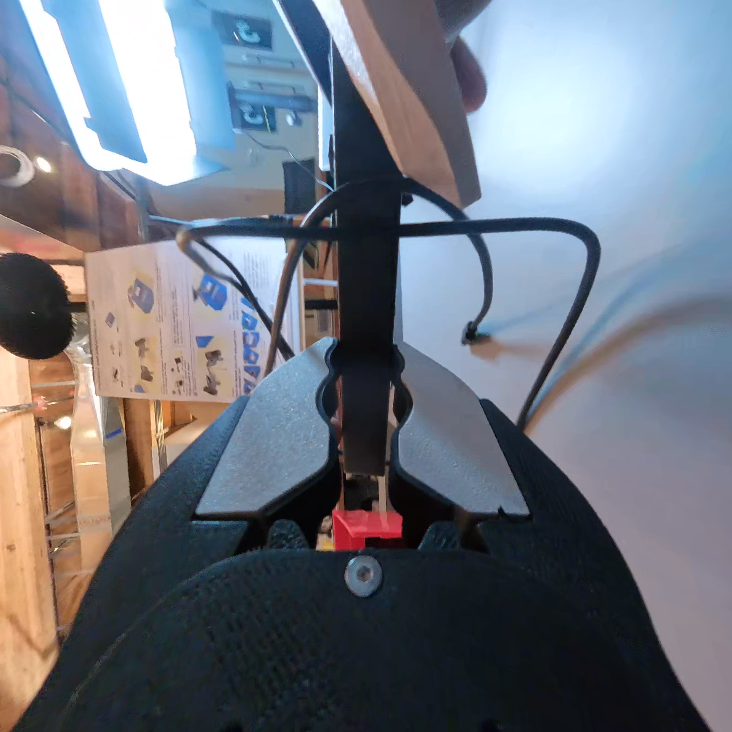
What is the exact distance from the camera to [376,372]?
0.124 m

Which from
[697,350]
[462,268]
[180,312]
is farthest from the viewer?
[180,312]

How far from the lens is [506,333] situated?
0.211 metres

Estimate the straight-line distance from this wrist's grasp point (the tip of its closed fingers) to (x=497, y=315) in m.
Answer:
0.124

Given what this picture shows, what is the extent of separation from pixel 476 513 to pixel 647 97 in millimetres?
171

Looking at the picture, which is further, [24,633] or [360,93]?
[24,633]

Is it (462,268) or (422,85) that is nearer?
(422,85)

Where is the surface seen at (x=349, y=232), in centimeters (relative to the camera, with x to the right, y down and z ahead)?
(-0.5, -4.2, 9.7)

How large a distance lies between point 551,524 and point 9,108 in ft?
14.812

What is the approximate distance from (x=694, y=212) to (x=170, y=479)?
0.593 feet

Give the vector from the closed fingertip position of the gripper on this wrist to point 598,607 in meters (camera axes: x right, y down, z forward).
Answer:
(0.038, 0.048, -0.095)

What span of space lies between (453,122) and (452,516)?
3.50 inches

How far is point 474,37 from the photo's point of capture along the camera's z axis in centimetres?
23.6

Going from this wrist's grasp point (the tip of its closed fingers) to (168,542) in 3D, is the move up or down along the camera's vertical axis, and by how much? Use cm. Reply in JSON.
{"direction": "down", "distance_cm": 4.2}

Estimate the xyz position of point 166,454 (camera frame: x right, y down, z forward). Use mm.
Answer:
(-2849, 1268, 4392)

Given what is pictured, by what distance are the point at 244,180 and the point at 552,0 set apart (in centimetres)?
515.0

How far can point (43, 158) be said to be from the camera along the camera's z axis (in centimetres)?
289.9

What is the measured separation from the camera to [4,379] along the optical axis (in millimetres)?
2358

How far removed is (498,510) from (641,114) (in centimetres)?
16.4

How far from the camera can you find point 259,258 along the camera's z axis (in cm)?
49.8

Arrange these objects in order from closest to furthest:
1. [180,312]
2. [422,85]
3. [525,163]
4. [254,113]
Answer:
1. [422,85]
2. [525,163]
3. [180,312]
4. [254,113]

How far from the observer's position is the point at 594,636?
0.044 m

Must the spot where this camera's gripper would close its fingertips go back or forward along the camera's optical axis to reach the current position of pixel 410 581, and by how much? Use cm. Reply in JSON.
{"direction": "back", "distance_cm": 9.5}

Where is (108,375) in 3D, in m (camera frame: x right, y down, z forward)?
(-0.510, 0.019, 0.608)

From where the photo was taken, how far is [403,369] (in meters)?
0.107

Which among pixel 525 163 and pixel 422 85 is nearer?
pixel 422 85

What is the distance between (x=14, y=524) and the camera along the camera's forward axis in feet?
7.939
